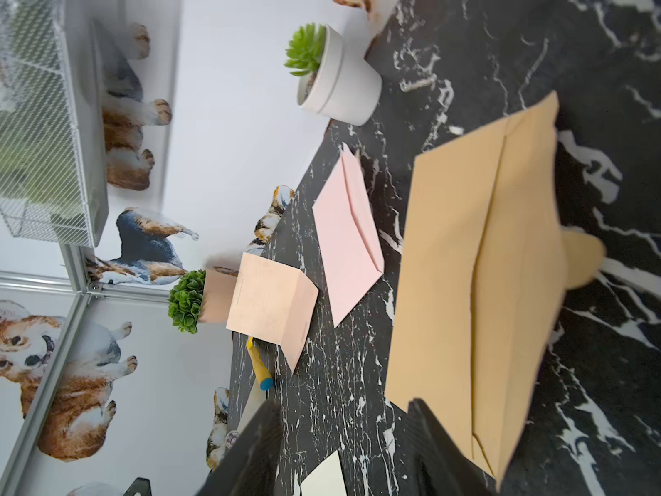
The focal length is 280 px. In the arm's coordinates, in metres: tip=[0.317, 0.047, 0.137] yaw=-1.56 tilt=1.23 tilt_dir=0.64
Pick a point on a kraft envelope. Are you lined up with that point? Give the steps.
Kraft envelope: at (476, 312)
Going straight down, the gripper lands at: (541, 402)
Error right in the image ≈ -0.028 m
Error up in the image ≈ 0.050 m
Image right, in the arm's axes = (cos(yaw), sin(yaw)) = (cos(-1.56), sin(-1.56)) = (0.011, -1.000)
Image up, in the arm's axes = (-sin(yaw), cos(yaw)) = (1.000, 0.011)
Move = error right × image right + error up × image up = -0.028 × (0.011, -1.000) + 0.050 × (1.000, 0.011) = (0.050, 0.029) m
Goal = tip + move = (0.317, 0.047) + (0.050, 0.029) = (0.367, 0.076) m
Length of the move = √(0.050² + 0.029²) = 0.058 m
Lined up (within 0.02 m)? 0.058 ≥ 0.02, so no
